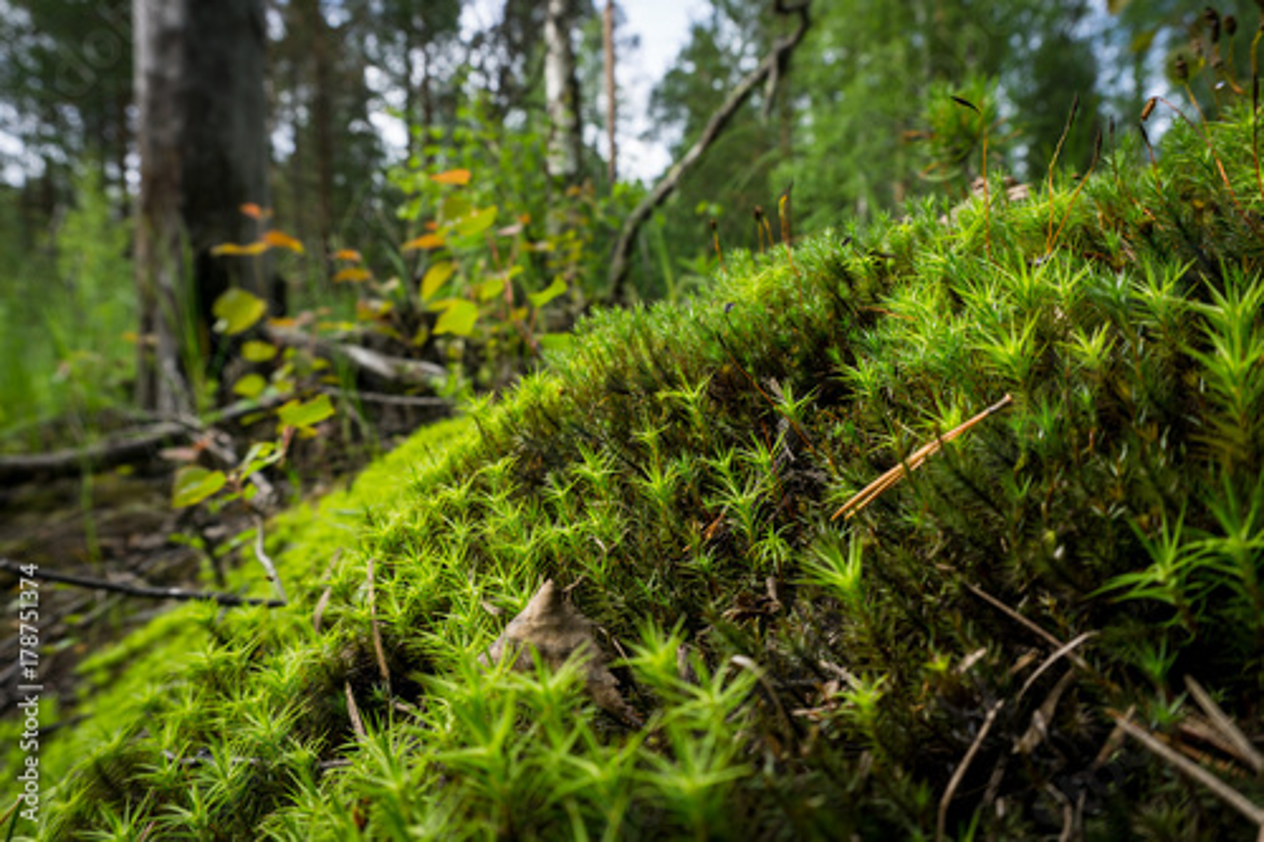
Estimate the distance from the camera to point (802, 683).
Close to 0.354 metres.
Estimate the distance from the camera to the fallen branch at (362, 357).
That's 1.187 metres.
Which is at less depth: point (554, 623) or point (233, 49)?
Point (554, 623) is closer.
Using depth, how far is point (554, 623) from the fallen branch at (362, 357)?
It comes to 0.912 metres.
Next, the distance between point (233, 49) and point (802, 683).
I get 1.480 metres.
